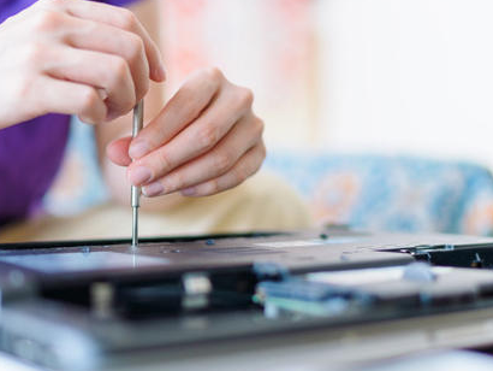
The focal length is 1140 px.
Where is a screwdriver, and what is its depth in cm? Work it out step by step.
Pixel: (135, 188)
Edge pixels: (132, 247), (141, 99)
Size in the image = √((141 - 132)² + (247 - 99)²) = 148 px
Actual size ≈ 9.1 cm
Distance from the camera = focal length · actual size / size in the image = 1140 · 9.1 / 148 = 70.1 cm
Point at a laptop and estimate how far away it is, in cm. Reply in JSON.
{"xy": [251, 295], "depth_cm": 55.1}
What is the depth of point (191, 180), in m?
0.75
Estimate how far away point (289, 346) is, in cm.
48.0
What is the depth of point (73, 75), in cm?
60.3
